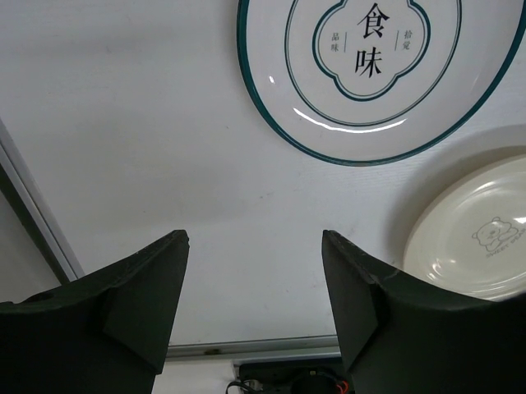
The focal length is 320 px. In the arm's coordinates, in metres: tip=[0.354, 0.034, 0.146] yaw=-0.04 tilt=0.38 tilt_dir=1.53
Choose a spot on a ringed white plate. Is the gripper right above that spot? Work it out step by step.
Ringed white plate: at (370, 73)
Going straight down, the gripper lands at: (257, 143)
Error right in the picture ≈ 0.082 m
Error up in the picture ≈ 0.054 m
Picture right, in the arm's axes = (cos(yaw), sin(yaw)) = (cos(-0.04), sin(-0.04)) = (0.999, -0.040)
Picture up, in the arm's axes = (-sin(yaw), cos(yaw)) = (0.040, 0.999)
Move = error right × picture right + error up × picture up = 0.082 × (0.999, -0.040) + 0.054 × (0.040, 0.999) = (0.084, 0.051) m
Goal = tip + move = (0.354, 0.034) + (0.084, 0.051) = (0.438, 0.085) m
Distance to move = √(0.084² + 0.051²) = 0.098 m
Lined up (within 0.02 m)? 0.098 ≥ 0.02, so no
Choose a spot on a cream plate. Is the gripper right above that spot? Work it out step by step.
Cream plate: at (481, 238)
Going straight down, the gripper lands at: (257, 143)
Error right in the picture ≈ 0.218 m
Error up in the picture ≈ -0.098 m
Picture right, in the arm's axes = (cos(yaw), sin(yaw)) = (cos(-0.04), sin(-0.04)) = (0.999, -0.040)
Picture up, in the arm's axes = (-sin(yaw), cos(yaw)) = (0.040, 0.999)
Move = error right × picture right + error up × picture up = 0.218 × (0.999, -0.040) + (-0.098) × (0.040, 0.999) = (0.214, -0.107) m
Goal = tip + move = (0.354, 0.034) + (0.214, -0.107) = (0.568, -0.073) m
Distance to move = √(0.214² + (-0.107)²) = 0.239 m
Lined up (within 0.02 m)? 0.239 ≥ 0.02, so no
